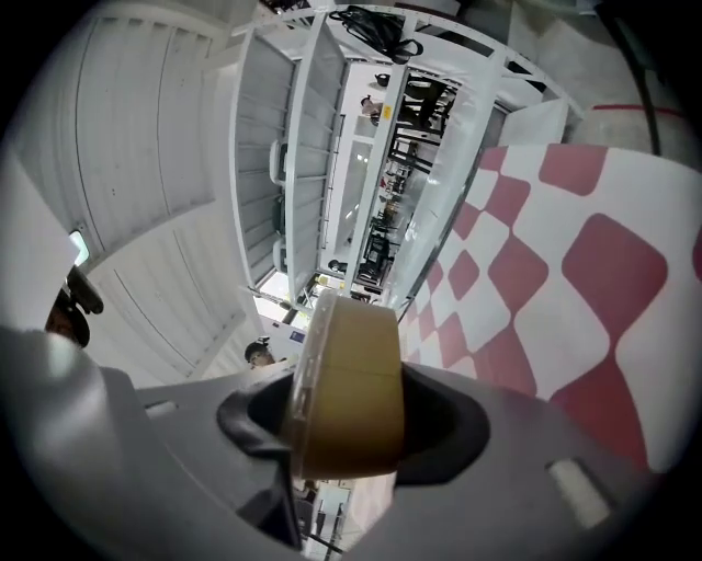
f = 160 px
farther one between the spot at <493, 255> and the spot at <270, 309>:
The spot at <270, 309>.
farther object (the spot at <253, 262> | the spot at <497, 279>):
The spot at <253, 262>.
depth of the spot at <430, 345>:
1 foot.
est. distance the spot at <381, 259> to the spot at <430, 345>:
7 feet.
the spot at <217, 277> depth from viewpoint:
7 feet.
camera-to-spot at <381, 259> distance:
8 feet.
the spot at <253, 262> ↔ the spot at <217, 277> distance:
5 feet.
